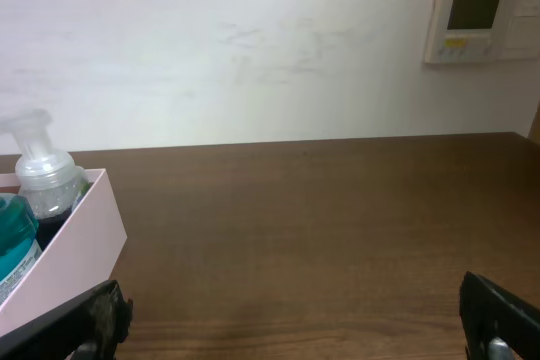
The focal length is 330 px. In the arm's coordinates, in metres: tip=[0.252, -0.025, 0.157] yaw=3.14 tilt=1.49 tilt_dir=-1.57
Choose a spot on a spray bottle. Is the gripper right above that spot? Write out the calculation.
Spray bottle: at (53, 180)
Where the gripper would land: below the image
Offset right in the image ≈ -0.187 m
Offset up in the image ≈ 0.165 m
Image right, in the arm's axes = (cos(yaw), sin(yaw)) = (cos(3.14), sin(3.14)) = (-1.000, 0.002)
Image up, in the arm's axes = (-sin(yaw), cos(yaw)) = (-0.002, -1.000)
Move = offset right * image right + offset up * image up = -0.187 * (-1.000, 0.002) + 0.165 * (-0.002, -1.000) = (0.187, -0.165) m
Goal = tip + move = (0.252, -0.025) + (0.187, -0.165) = (0.439, -0.190) m
Length of the move = sqrt(0.187^2 + (-0.165)^2) = 0.249 m
Lined up (within 0.02 m)? 0.249 >= 0.02, so no
